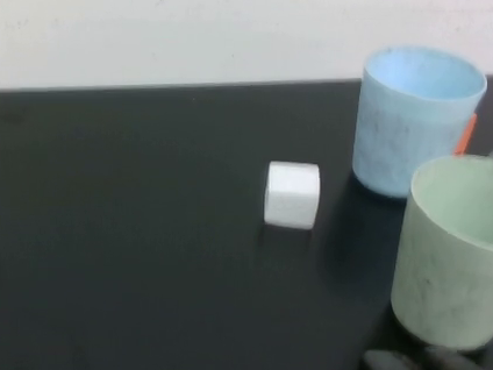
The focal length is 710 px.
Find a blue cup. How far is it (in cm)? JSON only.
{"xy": [416, 115], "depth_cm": 46.2}
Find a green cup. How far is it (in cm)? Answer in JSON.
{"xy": [457, 251], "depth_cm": 36.6}
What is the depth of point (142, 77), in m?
0.64
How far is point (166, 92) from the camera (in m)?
0.63
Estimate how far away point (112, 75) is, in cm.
63.6
